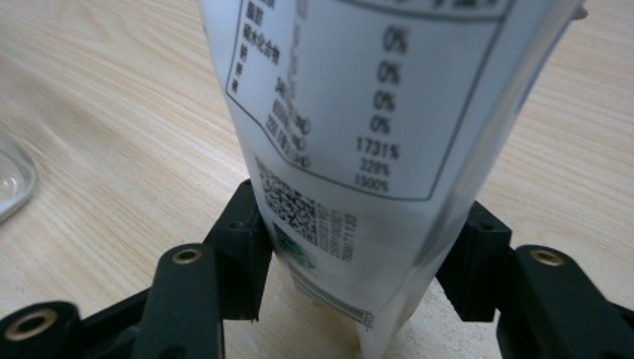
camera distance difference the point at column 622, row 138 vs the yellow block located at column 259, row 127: No yellow block visible.
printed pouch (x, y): column 374, row 112
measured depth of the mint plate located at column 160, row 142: Not visible.
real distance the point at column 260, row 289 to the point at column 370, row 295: 3 centimetres.
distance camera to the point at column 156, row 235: 14 centimetres.
